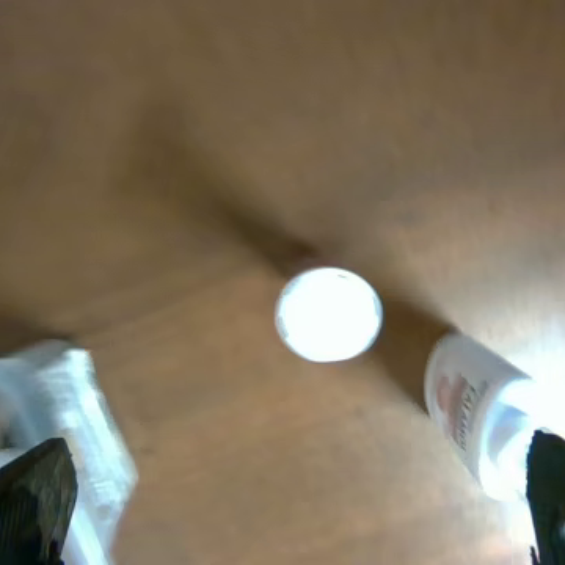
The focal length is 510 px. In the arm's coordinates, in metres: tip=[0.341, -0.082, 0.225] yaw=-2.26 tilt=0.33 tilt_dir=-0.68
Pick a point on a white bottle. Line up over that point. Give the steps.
White bottle: at (485, 405)
Going straight down, the gripper lands at: (283, 301)
Error right in the image: about 0.096 m
Error up in the image: about -0.038 m
Image right, in the arm's axes = (cos(yaw), sin(yaw)) = (cos(-2.26), sin(-2.26)) = (-0.636, -0.772)
Image up, in the arm's axes = (-sin(yaw), cos(yaw)) = (0.772, -0.636)
Move = error right * image right + error up * image up = 0.096 * (-0.636, -0.772) + (-0.038) * (0.772, -0.636) = (-0.090, -0.050) m
New position = tip + move = (0.341, -0.082) + (-0.090, -0.050) = (0.251, -0.132) m
Length of the move = sqrt((-0.090)^2 + (-0.050)^2) = 0.103 m
Lined up already (within 0.02 m)? 0.103 >= 0.02, so no
